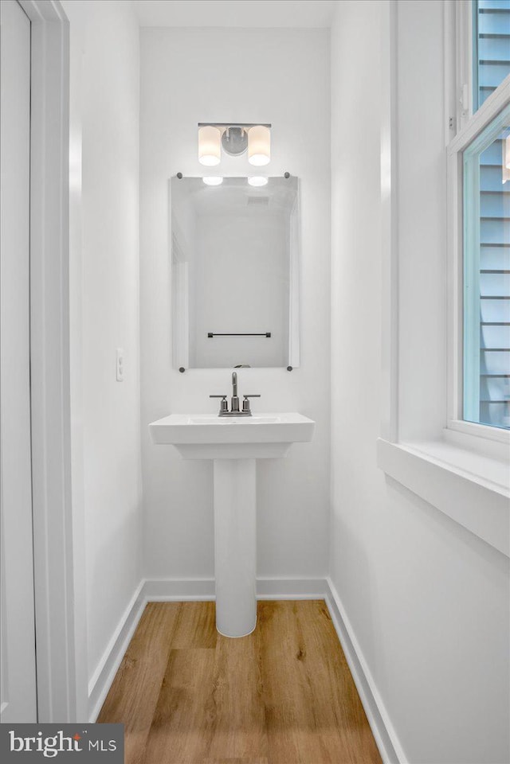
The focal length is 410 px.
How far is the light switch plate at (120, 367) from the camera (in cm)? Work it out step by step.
Endpoints: (119, 349), (120, 382)
Real span ≈ 12.8 cm
Span in pixels = √((120 − 119)² + (382 − 349)²) = 33 px
Distance from the camera = focal length × real span / span in pixels = 410 × 12.8 / 33 = 159.0 cm
